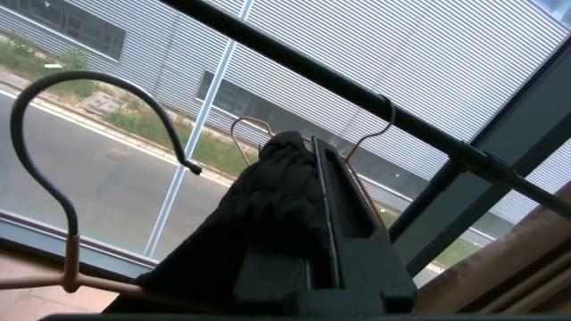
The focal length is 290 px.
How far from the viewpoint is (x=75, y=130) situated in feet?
2.734

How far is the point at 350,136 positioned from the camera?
0.853m

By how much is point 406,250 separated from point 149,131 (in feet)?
2.820

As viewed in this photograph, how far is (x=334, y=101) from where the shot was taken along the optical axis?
80.1 centimetres

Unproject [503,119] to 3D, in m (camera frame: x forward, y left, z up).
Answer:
(0.821, -0.638, 0.120)

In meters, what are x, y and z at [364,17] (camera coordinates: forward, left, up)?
(0.696, -0.199, 0.350)

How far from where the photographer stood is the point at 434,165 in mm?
896

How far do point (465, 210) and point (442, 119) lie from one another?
10.37 inches

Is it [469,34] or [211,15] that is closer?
[211,15]

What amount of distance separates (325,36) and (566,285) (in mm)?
798

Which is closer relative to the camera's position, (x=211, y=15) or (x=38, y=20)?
(x=211, y=15)

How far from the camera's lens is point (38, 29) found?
0.708m

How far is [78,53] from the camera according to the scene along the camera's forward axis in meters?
0.737

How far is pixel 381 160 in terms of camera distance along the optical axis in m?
0.886

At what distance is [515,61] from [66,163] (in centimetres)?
132.1

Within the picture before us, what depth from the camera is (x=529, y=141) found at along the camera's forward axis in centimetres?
71.5

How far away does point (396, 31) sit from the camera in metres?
0.710

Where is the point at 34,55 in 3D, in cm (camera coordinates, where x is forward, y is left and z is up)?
(73.2, 63.7, 27.2)

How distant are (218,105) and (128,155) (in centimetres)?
32.7

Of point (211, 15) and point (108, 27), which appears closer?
point (211, 15)

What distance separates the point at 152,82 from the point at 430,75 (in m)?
0.748
